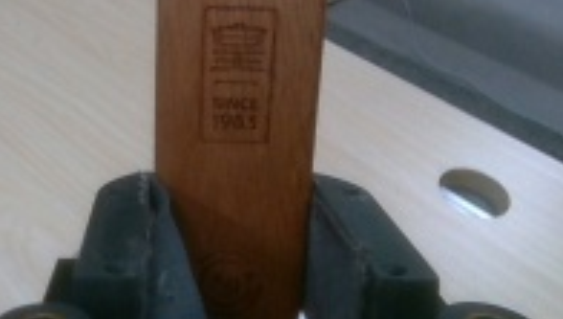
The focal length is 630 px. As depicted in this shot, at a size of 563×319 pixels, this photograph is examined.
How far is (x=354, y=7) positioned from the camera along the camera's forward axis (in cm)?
220.9

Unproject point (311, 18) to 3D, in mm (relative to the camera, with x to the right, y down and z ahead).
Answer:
(4, -20, 92)

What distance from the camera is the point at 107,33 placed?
21.31 inches

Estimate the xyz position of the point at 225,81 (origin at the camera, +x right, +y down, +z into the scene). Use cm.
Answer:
(-0.8, -1.1, 9.2)

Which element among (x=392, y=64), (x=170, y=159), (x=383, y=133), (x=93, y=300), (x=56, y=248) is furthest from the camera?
(x=392, y=64)

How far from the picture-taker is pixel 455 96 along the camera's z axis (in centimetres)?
192.1

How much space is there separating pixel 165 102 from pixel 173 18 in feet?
0.040

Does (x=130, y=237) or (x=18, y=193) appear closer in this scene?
(x=130, y=237)

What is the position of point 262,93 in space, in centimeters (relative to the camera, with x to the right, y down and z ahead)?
(-0.3, -1.0, 9.3)

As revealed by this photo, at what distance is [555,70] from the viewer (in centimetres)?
211.6

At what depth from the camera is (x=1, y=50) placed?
497 millimetres

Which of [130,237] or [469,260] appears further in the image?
[469,260]

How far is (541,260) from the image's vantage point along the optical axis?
43.8 centimetres

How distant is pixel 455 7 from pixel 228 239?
2.355 m

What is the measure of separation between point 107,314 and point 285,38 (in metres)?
0.046

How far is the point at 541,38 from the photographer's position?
224.9cm

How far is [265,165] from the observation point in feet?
0.313

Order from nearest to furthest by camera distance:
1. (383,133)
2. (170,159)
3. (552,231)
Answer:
(170,159) → (552,231) → (383,133)

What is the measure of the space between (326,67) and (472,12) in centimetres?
189.8

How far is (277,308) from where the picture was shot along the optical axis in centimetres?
9.9

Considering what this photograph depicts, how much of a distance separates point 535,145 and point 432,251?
1.515 m

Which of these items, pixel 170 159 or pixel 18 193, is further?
pixel 18 193
